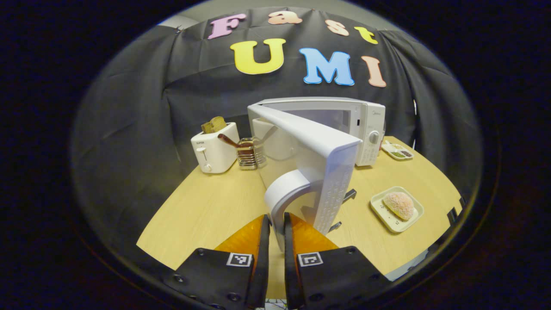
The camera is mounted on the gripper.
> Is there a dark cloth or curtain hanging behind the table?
Yes, there is.
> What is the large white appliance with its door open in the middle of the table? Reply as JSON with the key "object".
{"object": "microwave oven"}
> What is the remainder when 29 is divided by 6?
The remainder is 5, because 6 times 4 is 24 and 29 minus 24 is 5.
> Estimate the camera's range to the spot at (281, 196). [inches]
4.4 inches
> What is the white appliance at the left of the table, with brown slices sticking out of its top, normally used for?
Toasting bread
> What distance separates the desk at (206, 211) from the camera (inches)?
12.9 inches
